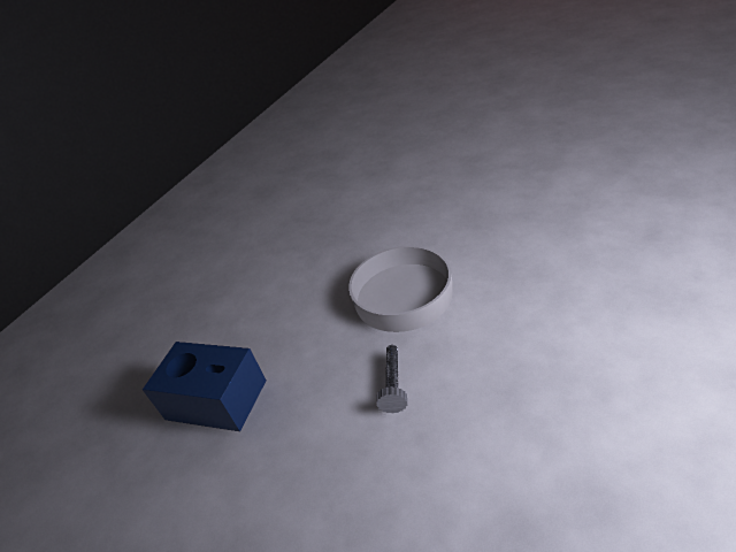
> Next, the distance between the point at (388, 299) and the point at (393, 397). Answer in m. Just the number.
0.157
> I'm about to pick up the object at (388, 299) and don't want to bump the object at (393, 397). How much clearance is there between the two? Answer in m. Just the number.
0.034
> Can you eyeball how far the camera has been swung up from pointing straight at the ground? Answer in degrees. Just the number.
51
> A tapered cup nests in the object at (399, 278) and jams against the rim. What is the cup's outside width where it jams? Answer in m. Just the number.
0.111
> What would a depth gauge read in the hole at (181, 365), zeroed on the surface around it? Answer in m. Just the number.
0.023
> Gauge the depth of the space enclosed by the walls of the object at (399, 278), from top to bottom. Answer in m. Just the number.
0.025
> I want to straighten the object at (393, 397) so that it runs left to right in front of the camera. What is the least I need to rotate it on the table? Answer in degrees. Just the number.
88
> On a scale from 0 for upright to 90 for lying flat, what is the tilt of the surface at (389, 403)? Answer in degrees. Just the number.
0
